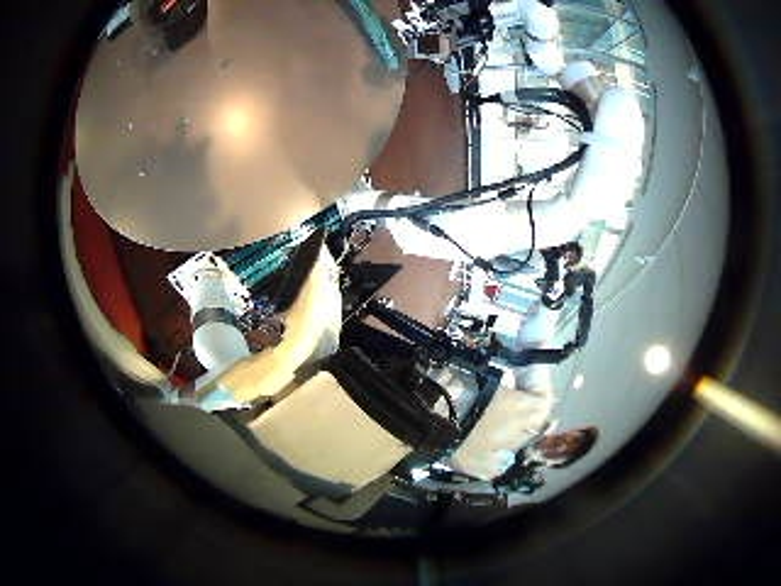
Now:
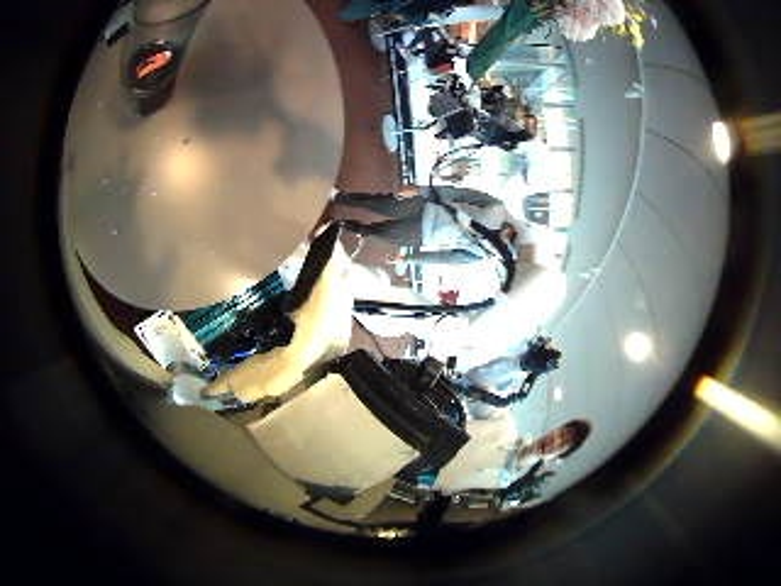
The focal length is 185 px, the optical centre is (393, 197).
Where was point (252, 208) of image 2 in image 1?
[306, 132]
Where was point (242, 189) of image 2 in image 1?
[294, 111]
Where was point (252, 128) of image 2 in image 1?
[303, 46]
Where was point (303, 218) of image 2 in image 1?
[365, 147]
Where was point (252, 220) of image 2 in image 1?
[306, 146]
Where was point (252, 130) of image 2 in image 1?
[303, 49]
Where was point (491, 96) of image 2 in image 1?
moved
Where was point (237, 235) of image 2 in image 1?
[289, 162]
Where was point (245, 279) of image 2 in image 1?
[297, 212]
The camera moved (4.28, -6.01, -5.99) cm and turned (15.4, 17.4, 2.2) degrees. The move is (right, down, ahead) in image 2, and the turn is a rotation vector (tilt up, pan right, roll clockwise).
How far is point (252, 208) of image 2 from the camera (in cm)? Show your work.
Match in image 1: (306, 132)
Lens distortion: too large to triangulate
Estimated depth ~ 35.0 cm
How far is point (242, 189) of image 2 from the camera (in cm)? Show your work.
Match in image 1: (294, 111)
Lens distortion: too large to triangulate
Estimated depth ~ 32.8 cm
